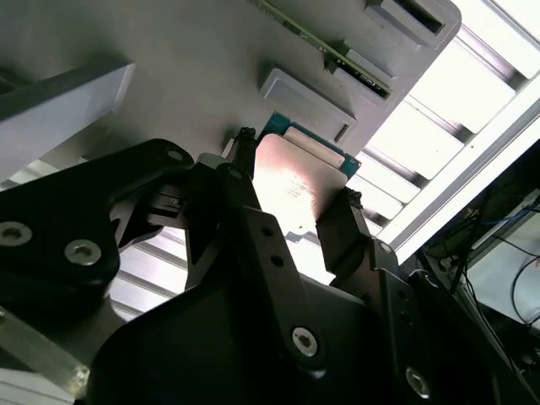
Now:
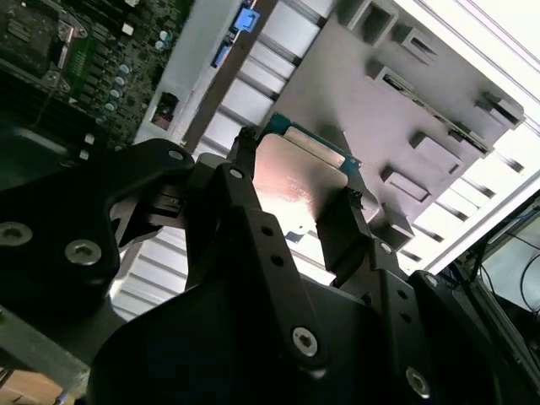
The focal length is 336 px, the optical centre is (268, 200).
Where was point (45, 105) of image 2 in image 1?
out of view
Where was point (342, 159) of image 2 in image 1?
moved
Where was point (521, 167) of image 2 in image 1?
[471, 134]
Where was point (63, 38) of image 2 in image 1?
out of view
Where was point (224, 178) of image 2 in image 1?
on the gripper
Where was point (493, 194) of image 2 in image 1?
[426, 182]
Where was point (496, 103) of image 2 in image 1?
out of view
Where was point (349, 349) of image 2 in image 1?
on the gripper
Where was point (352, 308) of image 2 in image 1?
on the gripper
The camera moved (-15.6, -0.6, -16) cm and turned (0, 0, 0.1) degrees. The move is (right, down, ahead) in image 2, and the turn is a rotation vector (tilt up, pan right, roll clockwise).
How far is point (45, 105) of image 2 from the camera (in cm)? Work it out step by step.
Match in image 1: out of view, so can't triangulate
Estimated depth ≈ 32.6 cm
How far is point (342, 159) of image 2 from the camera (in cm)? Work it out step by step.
Match in image 1: it moved, so can't triangulate
Estimated depth ≈ 14.2 cm
